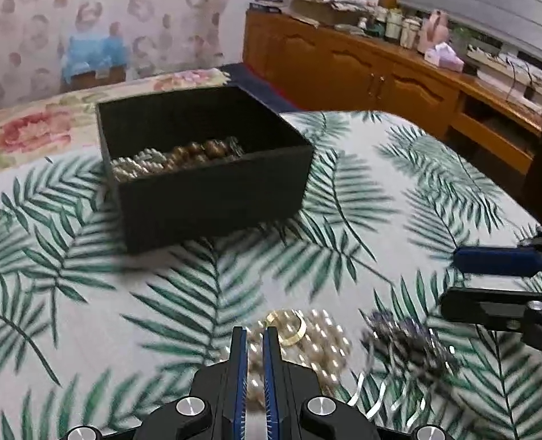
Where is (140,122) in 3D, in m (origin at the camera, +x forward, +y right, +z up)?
(0.270, -0.107, 0.083)

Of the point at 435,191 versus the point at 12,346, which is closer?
the point at 12,346

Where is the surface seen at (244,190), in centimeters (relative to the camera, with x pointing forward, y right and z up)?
(21.5, -1.6, 1.8)

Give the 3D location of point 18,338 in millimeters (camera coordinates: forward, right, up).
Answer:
(145, -136, -61)

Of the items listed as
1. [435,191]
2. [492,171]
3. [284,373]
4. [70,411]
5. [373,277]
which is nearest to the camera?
[284,373]

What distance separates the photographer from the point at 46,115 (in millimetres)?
980

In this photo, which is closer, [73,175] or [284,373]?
[284,373]

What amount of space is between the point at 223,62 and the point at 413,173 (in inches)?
82.71

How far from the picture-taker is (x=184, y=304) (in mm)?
184

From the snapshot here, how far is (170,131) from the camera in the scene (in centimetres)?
28.8

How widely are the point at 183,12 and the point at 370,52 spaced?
1.137 meters

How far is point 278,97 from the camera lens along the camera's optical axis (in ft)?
4.088

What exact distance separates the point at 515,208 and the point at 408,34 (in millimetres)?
1520

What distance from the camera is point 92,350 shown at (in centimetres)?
15.2

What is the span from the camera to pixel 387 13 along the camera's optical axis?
1585 mm

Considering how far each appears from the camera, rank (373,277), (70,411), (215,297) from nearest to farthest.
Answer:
(70,411) < (215,297) < (373,277)

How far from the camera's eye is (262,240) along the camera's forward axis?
9.12 inches

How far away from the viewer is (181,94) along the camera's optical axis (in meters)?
0.278

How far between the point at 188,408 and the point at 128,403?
0.278 ft

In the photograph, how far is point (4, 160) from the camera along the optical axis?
757 millimetres

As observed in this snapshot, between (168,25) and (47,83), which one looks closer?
(47,83)

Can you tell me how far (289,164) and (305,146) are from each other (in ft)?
0.053

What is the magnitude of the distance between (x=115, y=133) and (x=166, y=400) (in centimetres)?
21.2
